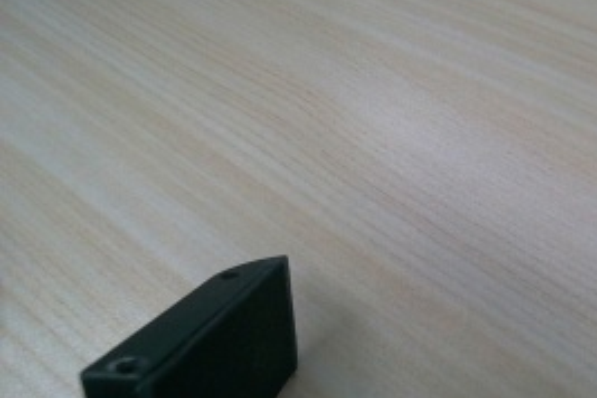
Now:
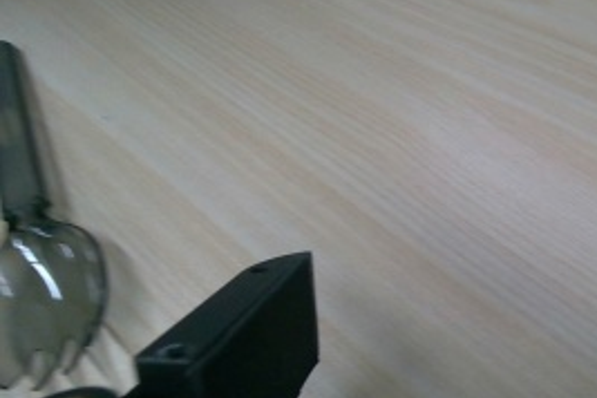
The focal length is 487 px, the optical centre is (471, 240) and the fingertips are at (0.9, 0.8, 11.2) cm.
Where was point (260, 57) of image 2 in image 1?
[148, 18]
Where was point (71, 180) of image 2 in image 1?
out of view
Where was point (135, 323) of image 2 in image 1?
out of view
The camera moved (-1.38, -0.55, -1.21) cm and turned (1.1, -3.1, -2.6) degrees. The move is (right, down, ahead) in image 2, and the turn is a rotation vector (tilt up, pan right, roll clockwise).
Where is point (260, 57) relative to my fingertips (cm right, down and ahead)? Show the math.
Same point in image 1: (148, 18)
Lens distortion: small
With the camera's turn undone = (148, 18) rotated by (-1.1, 3.1, 2.6) degrees = (197, 23)
Disparity in x = 197 - 260 = -63 px
Pixels from centre = 197 - 471 = -274 px
Depth = (focal length * move right - pixels from centre * move ahead) / disparity = (487 * (-1.38) - (-274) * (-1.21)) / (-63) = (-672.06 - 331.54) / (-63) = -1003.6 / (-63) = 15.9 cm
Right of the camera ~ -7.0 cm
Down from the camera ~ -6.1 cm
From the fingertips = (right, down, depth) - fingertips = (-7.0, -6.1, 15.9) - (0.9, 0.8, 11.2) = (-7.9, -6.9, 4.7) cm
If I closed now, would that point be between the fingertips? no
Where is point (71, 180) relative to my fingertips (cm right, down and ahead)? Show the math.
Same point in image 1: out of view, so can't triangulate
Estimated depth ~ 13.9 cm
Right of the camera ~ -11.6 cm
Down from the camera ~ -1.7 cm
From the fingertips = (right, down, depth) - fingertips = (-11.6, -1.7, 13.9) - (0.9, 0.8, 11.2) = (-12.5, -2.5, 2.7) cm
If I closed now, would that point be between the fingertips? no
